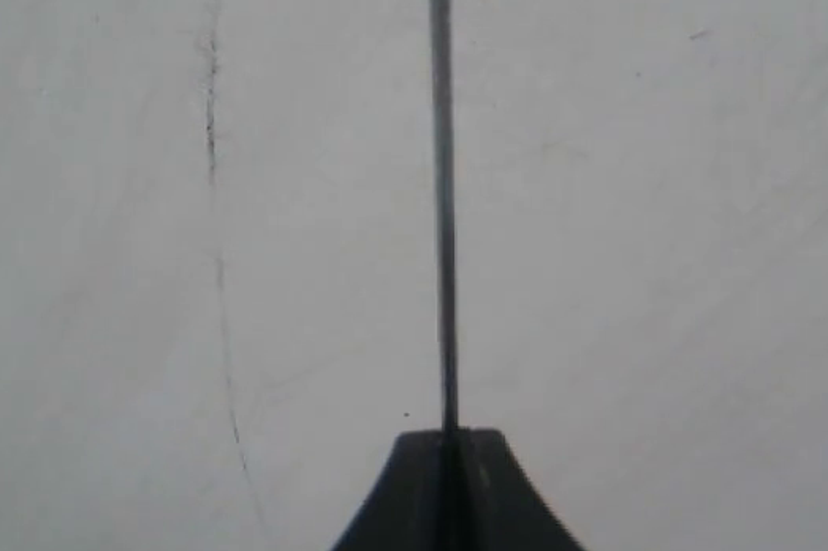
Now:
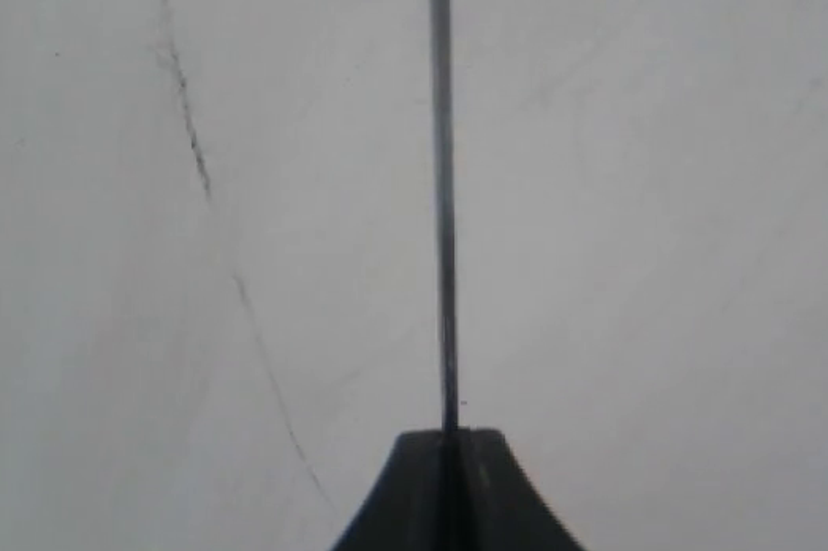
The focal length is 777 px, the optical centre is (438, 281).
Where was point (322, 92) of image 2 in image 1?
[344, 107]
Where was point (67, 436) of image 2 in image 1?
[1, 384]
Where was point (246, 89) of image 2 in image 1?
[273, 89]
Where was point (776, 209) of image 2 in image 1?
[723, 294]
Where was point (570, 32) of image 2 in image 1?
[579, 104]
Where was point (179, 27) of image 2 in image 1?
[224, 20]
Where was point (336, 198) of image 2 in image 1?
[334, 206]
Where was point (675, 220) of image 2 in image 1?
[636, 286]
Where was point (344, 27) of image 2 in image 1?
[379, 55]
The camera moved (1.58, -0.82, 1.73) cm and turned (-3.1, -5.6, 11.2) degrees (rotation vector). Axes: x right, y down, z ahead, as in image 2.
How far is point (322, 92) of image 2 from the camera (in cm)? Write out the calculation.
In image 1: (344, 107)
Lens distortion: small
Without the rotation = (344, 107) rotated by (3.1, 5.6, -11.2) degrees = (383, 79)
Parallax in x = 383 − 322 = 61 px
Pixels from centre = 383 − 438 = -55 px
Depth = (focal length × move right − pixels from centre × move ahead) / parallax = (777 × 1.58 − (-55) × 1.73) / 61 = (1227.66 − (-95.15)) / 61 = 1322.81 / 61 = 21.7 cm
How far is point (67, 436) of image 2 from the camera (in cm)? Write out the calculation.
In image 1: (1, 384)
Lens distortion: small
Without the rotation = (1, 384) rotated by (3.1, 5.6, -11.2) degrees = (121, 409)
Parallax in x = 121 − 67 = 54 px
Pixels from centre = 121 − 438 = -317 px
Depth = (focal length × move right − pixels from centre × move ahead) / parallax = (777 × 1.58 − (-317) × 1.73) / 54 = (1227.66 − (-548.41)) / 54 = 1776.07 / 54 = 32.9 cm
